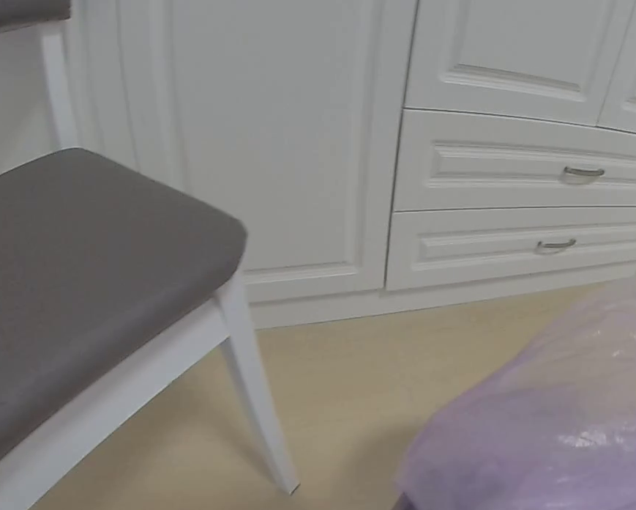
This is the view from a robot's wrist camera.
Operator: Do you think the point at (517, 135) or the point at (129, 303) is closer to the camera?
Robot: Looks like the point at (129, 303).
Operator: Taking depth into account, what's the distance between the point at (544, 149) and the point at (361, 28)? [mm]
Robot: Straight line: 397 millimeters.
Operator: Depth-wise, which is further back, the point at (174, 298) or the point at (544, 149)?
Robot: Looks like the point at (544, 149).
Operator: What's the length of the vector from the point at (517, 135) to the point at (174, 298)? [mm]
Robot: I get 600 millimeters.
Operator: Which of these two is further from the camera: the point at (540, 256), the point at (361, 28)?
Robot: The point at (540, 256), by depth.
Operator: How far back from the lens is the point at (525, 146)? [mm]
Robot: It's about 600 millimeters away.
